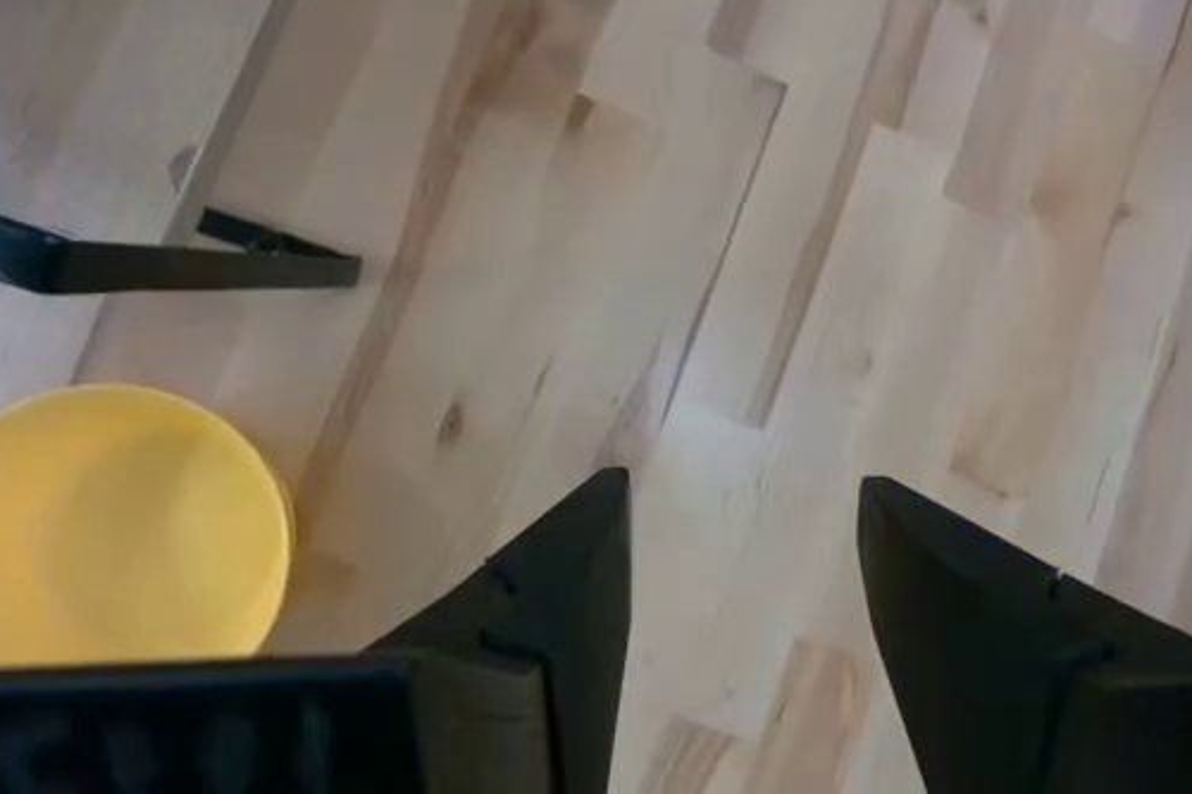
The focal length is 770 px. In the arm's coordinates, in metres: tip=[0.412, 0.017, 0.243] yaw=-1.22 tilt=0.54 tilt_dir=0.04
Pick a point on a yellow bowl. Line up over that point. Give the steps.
Yellow bowl: at (103, 511)
Where the gripper would land: (614, 500)
Offset right in the image ≈ -0.200 m
Offset up in the image ≈ -0.005 m
Image right, in the arm's axes = (cos(yaw), sin(yaw)) = (cos(-1.22), sin(-1.22)) = (0.344, -0.939)
Image up, in the arm's axes = (-sin(yaw), cos(yaw)) = (0.939, 0.344)
Move = offset right × image right + offset up × image up = -0.200 × (0.344, -0.939) + (-0.005) × (0.939, 0.344) = (-0.073, 0.186) m
Goal = tip + move = (0.412, 0.017) + (-0.073, 0.186) = (0.339, 0.203) m
Length of the move = √((-0.073)² + 0.186²) = 0.200 m
Lined up before moving (within 0.02 m)? 0.200 ≥ 0.02, so no
